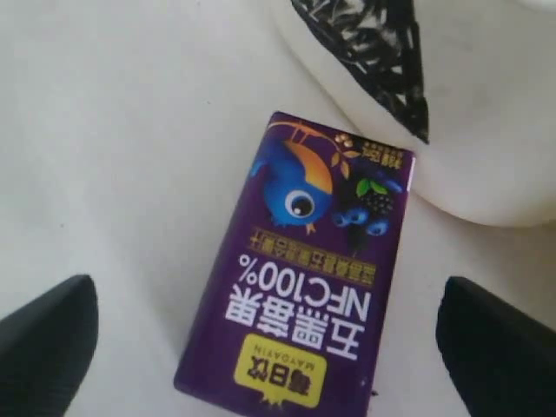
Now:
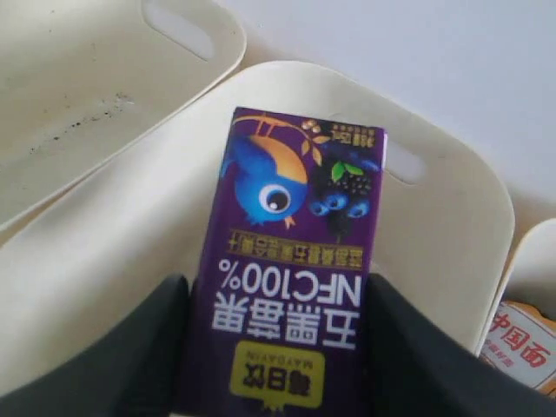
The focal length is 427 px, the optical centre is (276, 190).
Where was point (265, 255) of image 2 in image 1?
moved
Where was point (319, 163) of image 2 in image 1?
moved
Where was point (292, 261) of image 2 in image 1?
moved
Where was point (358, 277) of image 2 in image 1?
moved
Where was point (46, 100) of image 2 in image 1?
out of view
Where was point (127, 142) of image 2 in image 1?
out of view
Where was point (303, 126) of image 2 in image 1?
moved
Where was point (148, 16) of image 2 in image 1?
out of view
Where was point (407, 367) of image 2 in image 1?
on the gripper
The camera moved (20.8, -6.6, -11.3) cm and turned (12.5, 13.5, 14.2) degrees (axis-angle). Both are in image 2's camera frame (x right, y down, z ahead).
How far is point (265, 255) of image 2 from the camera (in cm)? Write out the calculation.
In image 1: it moved, so can't triangulate
Depth ≈ 10.1 cm
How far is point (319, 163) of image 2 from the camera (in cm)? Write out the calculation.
In image 1: it moved, so can't triangulate
Depth ≈ 10.9 cm
